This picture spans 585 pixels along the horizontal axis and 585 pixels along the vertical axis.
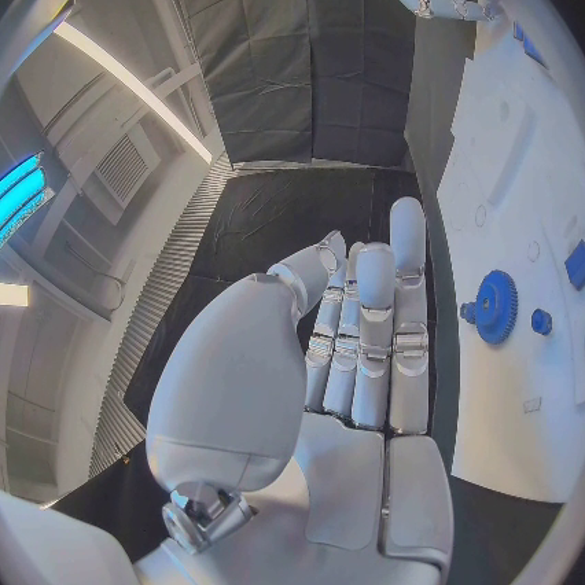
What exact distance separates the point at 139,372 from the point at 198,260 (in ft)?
2.226

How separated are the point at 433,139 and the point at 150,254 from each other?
5.834ft

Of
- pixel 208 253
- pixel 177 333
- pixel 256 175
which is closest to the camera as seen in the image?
pixel 177 333

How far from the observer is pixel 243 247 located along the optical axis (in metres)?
1.030

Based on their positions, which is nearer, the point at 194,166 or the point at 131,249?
the point at 131,249

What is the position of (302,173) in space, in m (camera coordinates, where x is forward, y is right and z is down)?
(1.188, 0.074, -0.653)

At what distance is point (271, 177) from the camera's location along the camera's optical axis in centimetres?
125.7

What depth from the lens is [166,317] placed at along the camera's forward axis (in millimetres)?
959

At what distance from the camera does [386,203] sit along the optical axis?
92.8 cm

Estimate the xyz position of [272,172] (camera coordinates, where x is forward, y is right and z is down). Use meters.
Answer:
(1.284, -0.143, -0.719)

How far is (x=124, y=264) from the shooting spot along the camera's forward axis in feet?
4.128

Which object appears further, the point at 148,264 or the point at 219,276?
the point at 148,264

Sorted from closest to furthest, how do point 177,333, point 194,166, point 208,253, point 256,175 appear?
point 177,333 → point 208,253 → point 256,175 → point 194,166

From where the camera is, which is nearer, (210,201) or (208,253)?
(208,253)

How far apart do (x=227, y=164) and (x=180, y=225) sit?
656mm

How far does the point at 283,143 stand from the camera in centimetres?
113.4

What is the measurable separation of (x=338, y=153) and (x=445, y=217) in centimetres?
107.5

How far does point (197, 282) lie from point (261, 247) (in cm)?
42.3

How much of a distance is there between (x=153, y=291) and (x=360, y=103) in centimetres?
163.0

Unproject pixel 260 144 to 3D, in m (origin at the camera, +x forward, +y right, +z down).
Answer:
(1.173, -0.223, -0.848)

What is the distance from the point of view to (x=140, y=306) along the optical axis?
1.065m

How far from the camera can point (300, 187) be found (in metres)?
1.133

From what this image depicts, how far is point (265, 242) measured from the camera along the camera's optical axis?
1.005 meters
